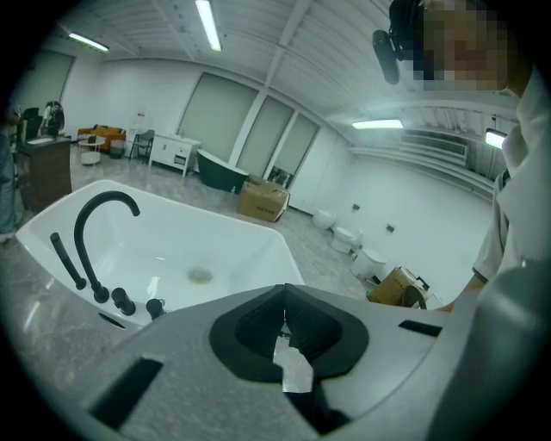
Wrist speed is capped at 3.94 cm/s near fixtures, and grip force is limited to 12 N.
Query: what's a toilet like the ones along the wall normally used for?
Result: Going to the bathroom and flushing away waste.
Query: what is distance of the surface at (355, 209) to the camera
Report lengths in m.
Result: 3.36
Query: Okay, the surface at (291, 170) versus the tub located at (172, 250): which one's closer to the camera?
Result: tub located at (172, 250)
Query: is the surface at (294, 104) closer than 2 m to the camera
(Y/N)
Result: N
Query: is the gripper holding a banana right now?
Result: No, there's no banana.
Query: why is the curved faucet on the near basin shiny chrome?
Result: It isn't chrome, it's black.
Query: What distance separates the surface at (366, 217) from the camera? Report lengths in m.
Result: 3.03
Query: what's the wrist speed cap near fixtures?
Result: The wrist speed cap near fixtures is 3.94 cm/s.
